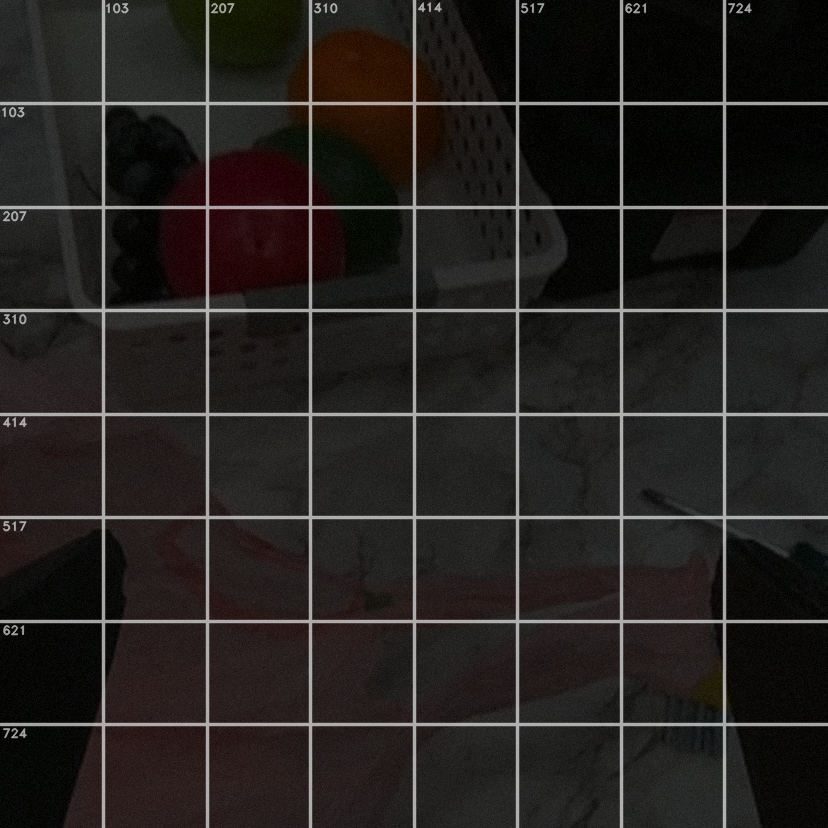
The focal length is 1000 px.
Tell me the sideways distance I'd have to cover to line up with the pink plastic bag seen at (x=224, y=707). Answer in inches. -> left 2.8
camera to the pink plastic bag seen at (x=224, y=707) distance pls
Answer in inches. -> 12.9
